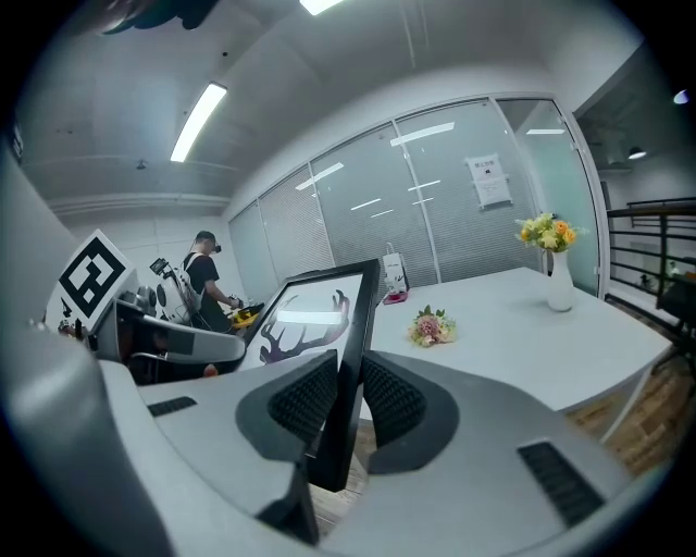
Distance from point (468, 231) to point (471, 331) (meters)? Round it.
approx 1.2 metres
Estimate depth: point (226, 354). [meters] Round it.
Close to 0.1 metres.
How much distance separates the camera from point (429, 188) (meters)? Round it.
Maybe 1.4 metres.
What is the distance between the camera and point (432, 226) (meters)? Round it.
Looks like 1.4 metres.
